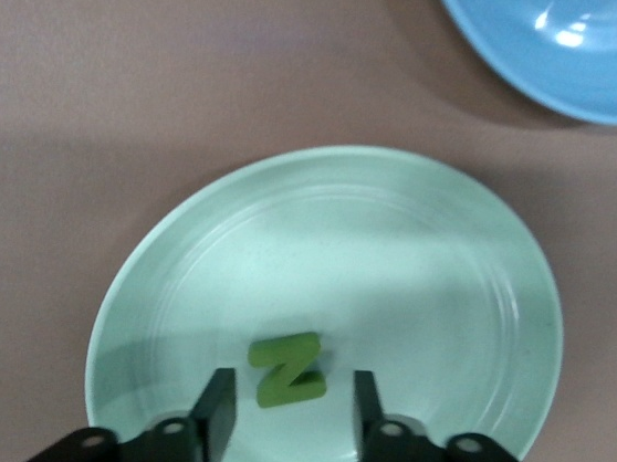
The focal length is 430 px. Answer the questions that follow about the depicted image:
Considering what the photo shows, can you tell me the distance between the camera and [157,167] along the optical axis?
16.7 cm

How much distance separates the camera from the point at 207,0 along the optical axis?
15.6 centimetres

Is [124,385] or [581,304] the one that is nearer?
[124,385]

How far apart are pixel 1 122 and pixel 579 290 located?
258 mm

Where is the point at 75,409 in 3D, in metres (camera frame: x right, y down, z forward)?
(-0.102, 0.078, 0.187)

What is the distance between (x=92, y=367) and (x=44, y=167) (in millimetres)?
76

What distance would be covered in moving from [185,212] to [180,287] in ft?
0.117

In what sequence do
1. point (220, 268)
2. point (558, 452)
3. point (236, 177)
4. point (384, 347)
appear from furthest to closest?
1. point (558, 452)
2. point (384, 347)
3. point (220, 268)
4. point (236, 177)

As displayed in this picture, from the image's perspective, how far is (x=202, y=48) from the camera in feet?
0.522

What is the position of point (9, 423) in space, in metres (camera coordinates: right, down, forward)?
(-0.129, 0.083, 0.185)

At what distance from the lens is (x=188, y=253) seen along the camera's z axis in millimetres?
166

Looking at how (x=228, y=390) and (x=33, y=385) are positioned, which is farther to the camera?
(x=33, y=385)

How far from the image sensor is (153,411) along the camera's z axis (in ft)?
0.587

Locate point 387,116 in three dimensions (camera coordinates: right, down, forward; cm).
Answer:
(3.2, -4.6, 17.3)

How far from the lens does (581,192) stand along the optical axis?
193 mm

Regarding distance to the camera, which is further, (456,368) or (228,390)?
(456,368)

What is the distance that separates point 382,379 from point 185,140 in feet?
0.450

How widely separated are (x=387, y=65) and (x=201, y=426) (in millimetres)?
144

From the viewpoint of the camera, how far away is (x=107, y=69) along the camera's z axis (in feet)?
0.515

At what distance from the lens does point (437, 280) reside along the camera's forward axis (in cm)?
18.9

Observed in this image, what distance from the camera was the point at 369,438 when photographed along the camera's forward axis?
0.113 metres

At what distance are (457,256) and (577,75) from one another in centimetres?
8.5

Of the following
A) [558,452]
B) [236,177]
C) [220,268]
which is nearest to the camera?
[236,177]
